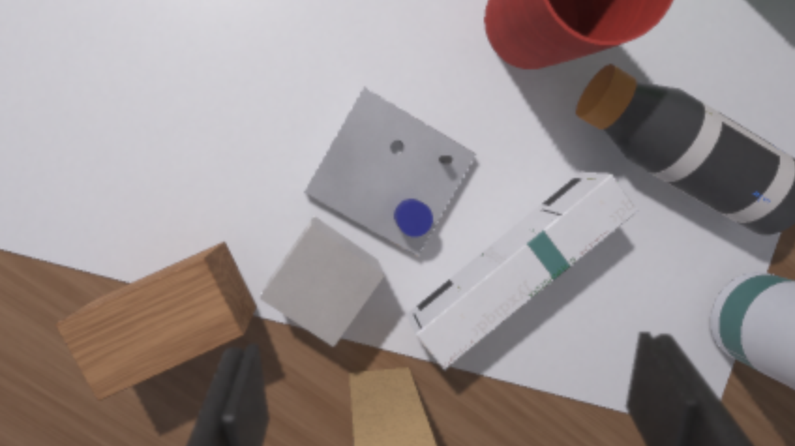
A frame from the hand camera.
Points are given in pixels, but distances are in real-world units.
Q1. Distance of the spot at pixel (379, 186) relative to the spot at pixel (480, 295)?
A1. 0.075 meters.

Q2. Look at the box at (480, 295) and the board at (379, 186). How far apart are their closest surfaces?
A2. 0.023 meters.

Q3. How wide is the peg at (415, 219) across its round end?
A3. 0.018 meters.

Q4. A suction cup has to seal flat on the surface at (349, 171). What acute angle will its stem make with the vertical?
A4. 0°.

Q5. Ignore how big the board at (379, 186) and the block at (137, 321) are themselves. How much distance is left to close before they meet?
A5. 0.048 meters.

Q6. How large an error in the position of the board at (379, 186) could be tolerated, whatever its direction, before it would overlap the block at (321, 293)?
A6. 0.009 meters.

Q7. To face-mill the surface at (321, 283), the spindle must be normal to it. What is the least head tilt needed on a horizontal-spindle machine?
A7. 90°.

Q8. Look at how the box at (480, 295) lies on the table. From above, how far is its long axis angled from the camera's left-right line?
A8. 39°.

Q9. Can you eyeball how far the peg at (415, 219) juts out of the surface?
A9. 0.015 meters.

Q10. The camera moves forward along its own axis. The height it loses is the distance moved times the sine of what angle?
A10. 81°.

